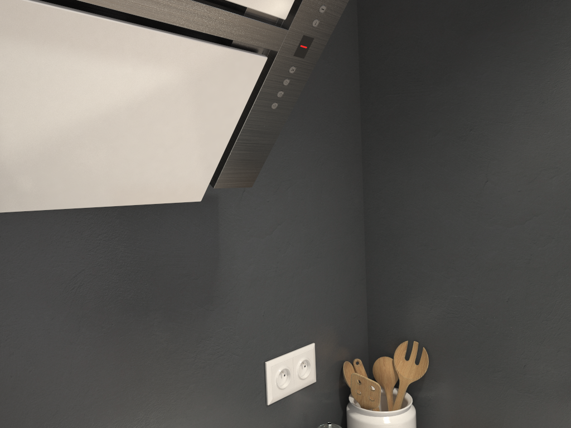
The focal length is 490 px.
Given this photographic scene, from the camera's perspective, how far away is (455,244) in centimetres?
104

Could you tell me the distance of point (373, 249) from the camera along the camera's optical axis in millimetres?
1182

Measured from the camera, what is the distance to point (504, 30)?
950mm

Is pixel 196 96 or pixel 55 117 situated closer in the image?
pixel 55 117

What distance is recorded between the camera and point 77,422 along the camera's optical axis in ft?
2.23

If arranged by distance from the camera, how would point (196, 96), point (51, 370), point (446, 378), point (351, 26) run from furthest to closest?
point (351, 26), point (446, 378), point (51, 370), point (196, 96)

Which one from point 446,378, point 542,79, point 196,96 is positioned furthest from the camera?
point 446,378

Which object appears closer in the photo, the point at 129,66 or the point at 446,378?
the point at 129,66

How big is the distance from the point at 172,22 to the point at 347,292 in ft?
2.56

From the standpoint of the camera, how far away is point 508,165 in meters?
0.96

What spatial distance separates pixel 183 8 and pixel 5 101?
0.20 meters

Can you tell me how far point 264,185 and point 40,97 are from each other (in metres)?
0.51

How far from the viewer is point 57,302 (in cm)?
66

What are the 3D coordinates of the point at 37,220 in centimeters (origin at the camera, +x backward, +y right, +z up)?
(-64, -32, -1)

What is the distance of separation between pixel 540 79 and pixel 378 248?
1.60ft

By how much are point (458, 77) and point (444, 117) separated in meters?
0.08

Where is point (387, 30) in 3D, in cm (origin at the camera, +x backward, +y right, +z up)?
(-112, 23, 41)

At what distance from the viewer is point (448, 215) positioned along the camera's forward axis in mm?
1051

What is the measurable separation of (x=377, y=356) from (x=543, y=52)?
75cm

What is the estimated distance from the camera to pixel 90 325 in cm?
69

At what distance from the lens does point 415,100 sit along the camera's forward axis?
1084mm

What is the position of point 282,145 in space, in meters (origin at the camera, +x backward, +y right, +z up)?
(-0.98, -0.01, 0.14)

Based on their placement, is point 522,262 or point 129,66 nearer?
point 129,66
